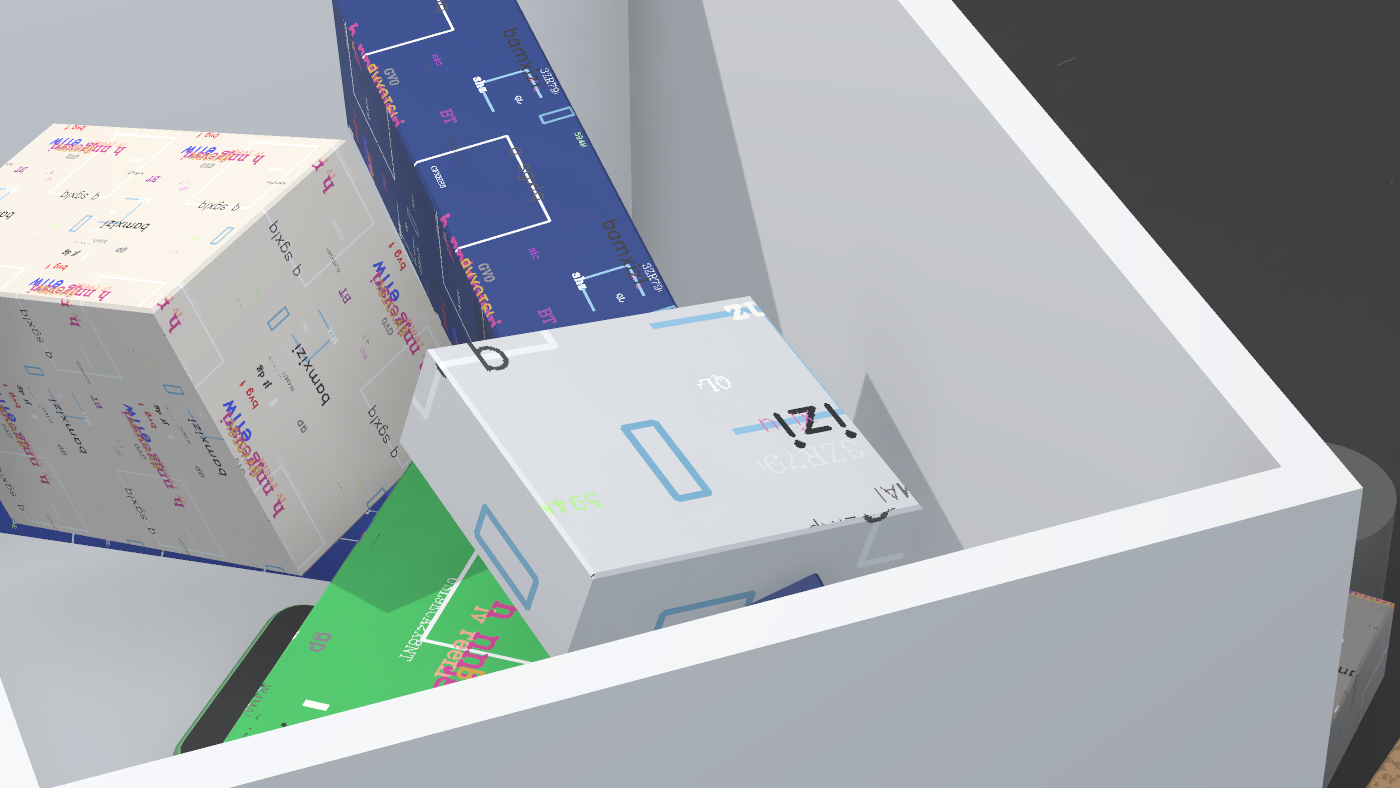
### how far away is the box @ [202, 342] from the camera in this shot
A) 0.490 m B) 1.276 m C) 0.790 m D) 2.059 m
C

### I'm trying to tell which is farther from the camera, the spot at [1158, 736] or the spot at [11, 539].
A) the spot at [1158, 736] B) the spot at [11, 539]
B

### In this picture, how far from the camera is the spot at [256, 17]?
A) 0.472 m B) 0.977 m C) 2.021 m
B

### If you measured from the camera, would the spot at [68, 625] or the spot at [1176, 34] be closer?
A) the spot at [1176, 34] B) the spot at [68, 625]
B

